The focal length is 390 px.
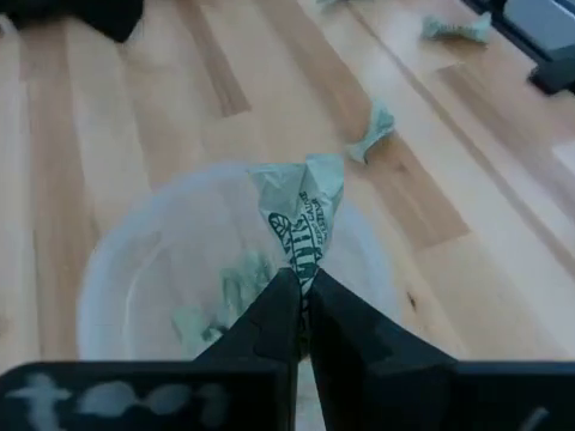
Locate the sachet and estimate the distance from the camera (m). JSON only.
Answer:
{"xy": [301, 266], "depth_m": 0.100}

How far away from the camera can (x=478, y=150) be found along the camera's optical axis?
10.81 inches

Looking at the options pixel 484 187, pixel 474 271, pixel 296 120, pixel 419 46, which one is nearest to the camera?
pixel 474 271

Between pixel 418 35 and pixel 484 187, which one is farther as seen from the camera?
pixel 418 35

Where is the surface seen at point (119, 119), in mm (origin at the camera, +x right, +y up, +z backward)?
(-132, 75, -298)

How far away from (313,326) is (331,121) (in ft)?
0.739

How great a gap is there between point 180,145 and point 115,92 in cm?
8.8

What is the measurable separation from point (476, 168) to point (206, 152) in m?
0.186

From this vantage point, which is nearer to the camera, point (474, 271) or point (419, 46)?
point (474, 271)

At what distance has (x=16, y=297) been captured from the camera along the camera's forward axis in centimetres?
21.8

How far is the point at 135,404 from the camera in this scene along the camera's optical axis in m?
0.034

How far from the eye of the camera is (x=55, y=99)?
1.022 feet

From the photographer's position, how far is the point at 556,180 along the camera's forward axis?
0.259m

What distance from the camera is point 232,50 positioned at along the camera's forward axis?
341 millimetres

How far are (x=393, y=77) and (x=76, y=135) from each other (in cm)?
25.4

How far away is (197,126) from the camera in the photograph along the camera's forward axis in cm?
29.1

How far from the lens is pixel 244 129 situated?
0.947 feet

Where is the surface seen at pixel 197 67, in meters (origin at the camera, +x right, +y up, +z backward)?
(-0.078, 0.127, -0.330)
